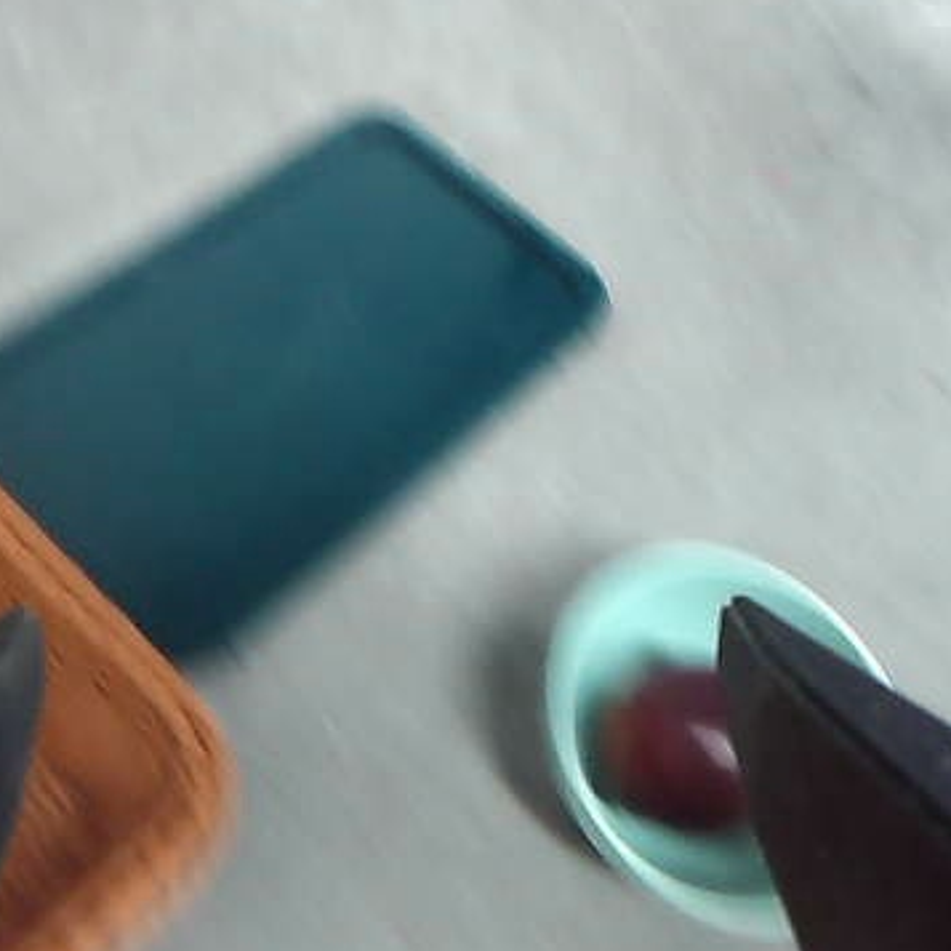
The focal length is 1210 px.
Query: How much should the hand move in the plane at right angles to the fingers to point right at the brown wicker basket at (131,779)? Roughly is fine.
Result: 8 cm left and 18 cm down to line up with the brown wicker basket at (131,779).
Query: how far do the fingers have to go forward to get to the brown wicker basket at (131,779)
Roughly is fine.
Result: It's 20 cm.
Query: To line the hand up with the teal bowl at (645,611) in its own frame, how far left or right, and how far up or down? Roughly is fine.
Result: The in-plane displacement from the gripper axis to the teal bowl at (645,611) amounts to 10 cm right and 19 cm down.
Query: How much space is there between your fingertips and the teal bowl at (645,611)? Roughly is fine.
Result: Close to 37 cm.
